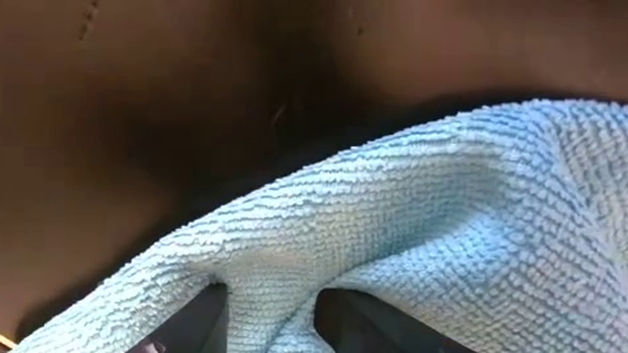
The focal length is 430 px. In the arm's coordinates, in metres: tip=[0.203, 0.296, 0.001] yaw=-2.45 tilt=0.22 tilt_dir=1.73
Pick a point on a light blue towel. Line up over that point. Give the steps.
Light blue towel: pixel (449, 224)
Spot straight below the gripper: (292, 306)
Gap right in the picture ≈ 0.032 m
Gap up in the picture ≈ 0.028 m
Picture right, in the arm's axes = (cos(yaw), sin(yaw)) = (cos(-2.45), sin(-2.45)) = (-0.770, -0.638)
Picture up, in the arm's axes = (-sin(yaw), cos(yaw)) = (0.638, -0.770)
Move = gap right * picture right + gap up * picture up = 0.032 * (-0.770, -0.638) + 0.028 * (0.638, -0.770) = (-0.007, -0.042) m
Goal = tip + move = (0.203, 0.296) + (-0.007, -0.042) = (0.196, 0.254) m
Length of the move = sqrt((-0.007)^2 + (-0.042)^2) = 0.043 m
Already lined up (within 0.02 m)? 0.043 >= 0.02, so no
